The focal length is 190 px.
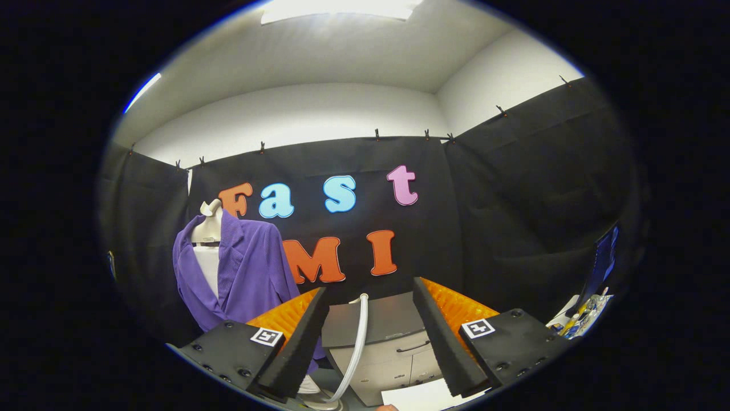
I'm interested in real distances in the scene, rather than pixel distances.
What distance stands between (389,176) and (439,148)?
0.549 metres

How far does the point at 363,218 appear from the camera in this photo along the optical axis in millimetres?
1102

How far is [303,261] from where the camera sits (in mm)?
985

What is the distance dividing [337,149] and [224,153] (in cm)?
107.3

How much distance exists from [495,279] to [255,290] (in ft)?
4.323

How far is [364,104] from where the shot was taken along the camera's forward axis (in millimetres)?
1626

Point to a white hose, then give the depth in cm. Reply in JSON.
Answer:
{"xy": [358, 337], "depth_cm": 41.7}

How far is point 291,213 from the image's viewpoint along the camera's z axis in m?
1.020

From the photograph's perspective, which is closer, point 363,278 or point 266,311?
point 266,311

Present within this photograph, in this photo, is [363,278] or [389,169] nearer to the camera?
[363,278]

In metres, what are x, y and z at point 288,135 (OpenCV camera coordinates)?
(-0.703, -0.762, 1.366)

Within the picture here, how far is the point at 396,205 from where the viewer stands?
116.2 centimetres

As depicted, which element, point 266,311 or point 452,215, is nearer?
point 266,311

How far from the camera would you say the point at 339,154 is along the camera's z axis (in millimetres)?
1166

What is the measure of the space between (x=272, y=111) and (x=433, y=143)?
1541 mm

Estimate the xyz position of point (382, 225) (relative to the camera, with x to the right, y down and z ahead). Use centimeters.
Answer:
(7.7, 8.7, 112.4)

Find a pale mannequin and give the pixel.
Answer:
(209, 228)

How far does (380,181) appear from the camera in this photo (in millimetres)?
1164

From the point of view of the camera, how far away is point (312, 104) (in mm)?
1494

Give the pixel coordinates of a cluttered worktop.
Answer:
[582,319]
